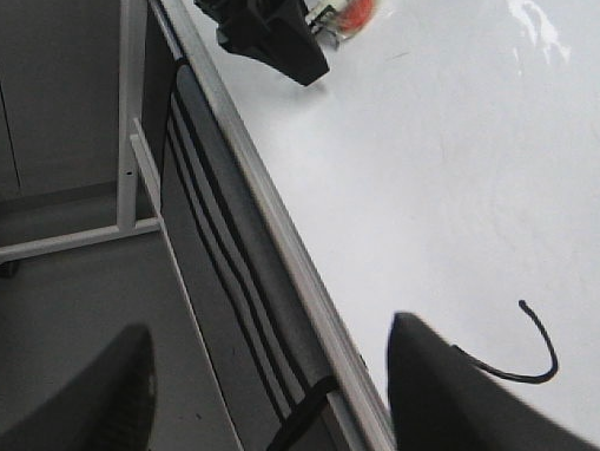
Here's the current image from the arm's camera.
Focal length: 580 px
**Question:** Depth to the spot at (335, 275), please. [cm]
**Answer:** Looks like 37.6 cm.

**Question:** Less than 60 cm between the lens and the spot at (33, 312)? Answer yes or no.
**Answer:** no

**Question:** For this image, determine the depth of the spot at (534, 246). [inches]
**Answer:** Close to 11.8 in.

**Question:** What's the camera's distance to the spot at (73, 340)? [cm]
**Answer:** The camera is 114.8 cm from the spot at (73, 340).

